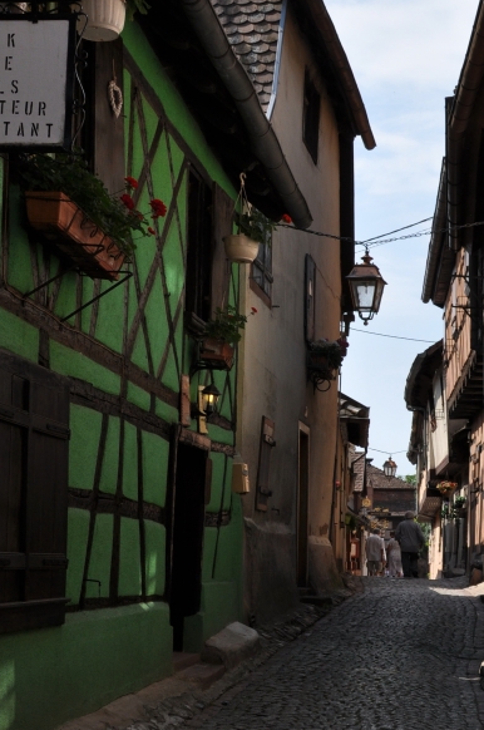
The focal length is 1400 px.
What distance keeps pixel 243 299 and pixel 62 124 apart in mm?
8759

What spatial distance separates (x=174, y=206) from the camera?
10751mm

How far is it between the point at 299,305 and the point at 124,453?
31.8 ft

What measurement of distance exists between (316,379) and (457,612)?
4.20 m

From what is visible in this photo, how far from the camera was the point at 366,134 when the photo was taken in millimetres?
22675

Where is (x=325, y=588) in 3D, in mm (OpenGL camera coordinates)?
(1194, -3201, -20121)

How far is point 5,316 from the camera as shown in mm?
6777

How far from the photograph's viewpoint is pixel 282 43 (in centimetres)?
1615

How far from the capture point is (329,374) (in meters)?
19.8

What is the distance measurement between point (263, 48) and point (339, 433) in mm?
9645

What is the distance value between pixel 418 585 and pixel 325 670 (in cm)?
1347

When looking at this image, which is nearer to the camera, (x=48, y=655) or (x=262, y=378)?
(x=48, y=655)

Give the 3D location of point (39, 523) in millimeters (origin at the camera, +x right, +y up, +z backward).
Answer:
(-1040, -814, -7244)

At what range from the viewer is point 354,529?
1209 inches

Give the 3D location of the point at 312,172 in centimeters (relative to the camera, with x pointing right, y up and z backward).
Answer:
(98, 266, -1928)

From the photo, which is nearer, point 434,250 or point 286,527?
point 286,527

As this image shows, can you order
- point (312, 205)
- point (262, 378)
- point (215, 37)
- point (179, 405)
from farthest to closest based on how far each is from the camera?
point (312, 205) → point (262, 378) → point (179, 405) → point (215, 37)

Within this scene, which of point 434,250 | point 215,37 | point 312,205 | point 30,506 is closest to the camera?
point 30,506

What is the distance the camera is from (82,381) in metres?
8.25

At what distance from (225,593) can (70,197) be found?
6477 mm

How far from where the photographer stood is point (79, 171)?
720 centimetres

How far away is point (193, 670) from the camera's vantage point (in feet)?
35.7
